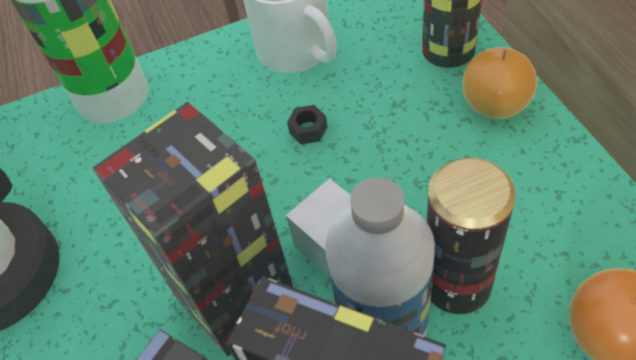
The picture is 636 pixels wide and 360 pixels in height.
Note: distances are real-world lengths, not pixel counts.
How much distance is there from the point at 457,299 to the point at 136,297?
0.258 metres

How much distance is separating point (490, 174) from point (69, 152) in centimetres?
41.7

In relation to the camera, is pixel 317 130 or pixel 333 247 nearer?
pixel 333 247

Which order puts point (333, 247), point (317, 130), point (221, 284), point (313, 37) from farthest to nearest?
point (313, 37)
point (317, 130)
point (221, 284)
point (333, 247)

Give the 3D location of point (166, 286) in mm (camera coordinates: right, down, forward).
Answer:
(-124, 87, 532)

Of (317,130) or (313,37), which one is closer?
(317,130)

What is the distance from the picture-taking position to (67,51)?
0.569m

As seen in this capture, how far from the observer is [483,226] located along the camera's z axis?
0.385 meters

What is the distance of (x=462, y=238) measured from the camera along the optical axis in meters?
0.398

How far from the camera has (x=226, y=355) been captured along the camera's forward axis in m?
0.488

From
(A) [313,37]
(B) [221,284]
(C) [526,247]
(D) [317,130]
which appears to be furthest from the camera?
(A) [313,37]

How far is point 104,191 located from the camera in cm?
59.6

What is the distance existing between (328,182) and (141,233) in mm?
171

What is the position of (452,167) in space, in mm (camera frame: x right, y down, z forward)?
(85, -8, 408)

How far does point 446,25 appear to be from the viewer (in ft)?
1.948

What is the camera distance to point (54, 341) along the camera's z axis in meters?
0.513

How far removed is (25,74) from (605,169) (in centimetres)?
156.5

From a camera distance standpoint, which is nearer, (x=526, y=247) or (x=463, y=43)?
(x=526, y=247)

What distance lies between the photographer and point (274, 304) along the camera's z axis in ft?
1.021

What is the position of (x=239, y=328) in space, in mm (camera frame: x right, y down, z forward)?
(-37, 70, 306)

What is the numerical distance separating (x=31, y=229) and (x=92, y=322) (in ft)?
0.308

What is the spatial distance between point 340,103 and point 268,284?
1.113 feet

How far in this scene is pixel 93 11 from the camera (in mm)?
556
